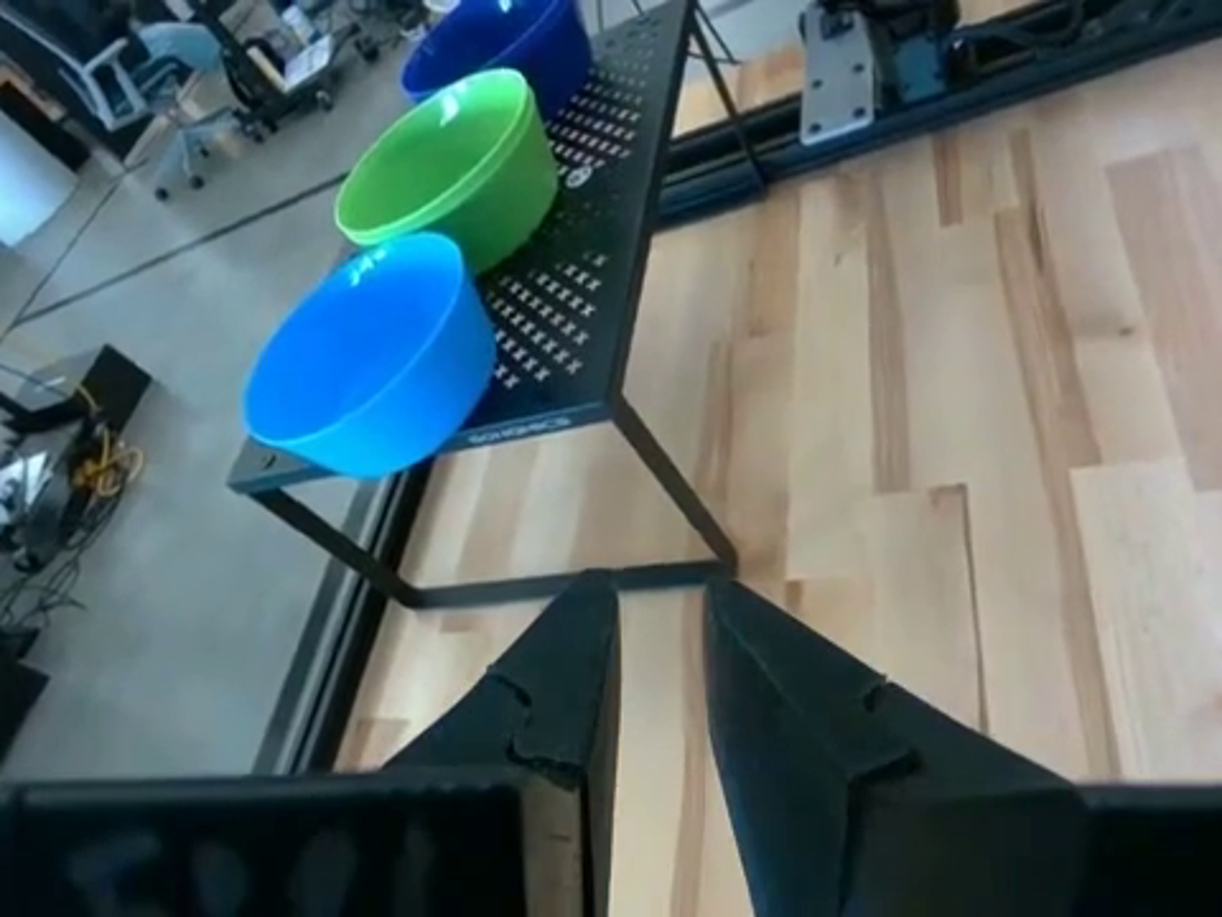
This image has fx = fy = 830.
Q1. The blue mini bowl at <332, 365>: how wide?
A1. roughly 9.9 cm

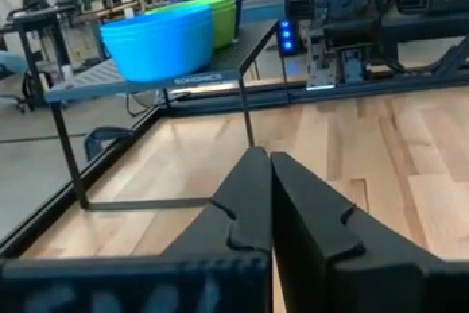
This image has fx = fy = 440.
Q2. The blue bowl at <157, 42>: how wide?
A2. roughly 6.9 cm

